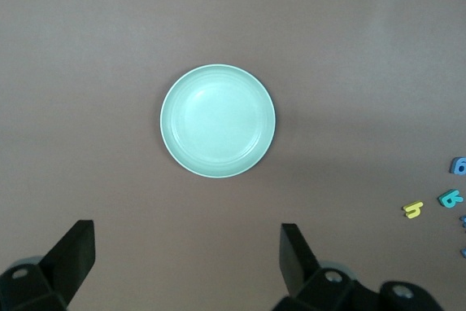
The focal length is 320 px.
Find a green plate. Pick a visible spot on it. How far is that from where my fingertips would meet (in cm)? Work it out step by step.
Where the fingertips would meet: pixel (188, 238), depth ~ 16.4 cm
Green plate: pixel (217, 111), depth ~ 56.6 cm
Ahead = object depth - fingertip depth = 56.6 - 16.4 = 40.2 cm
Right of the fingertips ~ 2.7 cm
Down from the fingertips ~ -7.5 cm
Straight-line distance = sqrt(ahead**2 + right**2 + down**2) = sqrt(40.2**2 + 2.7**2 + (-7.5)**2) = 41.0 cm
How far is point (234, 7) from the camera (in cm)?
54.6
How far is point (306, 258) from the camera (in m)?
0.117
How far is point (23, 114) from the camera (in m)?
0.575
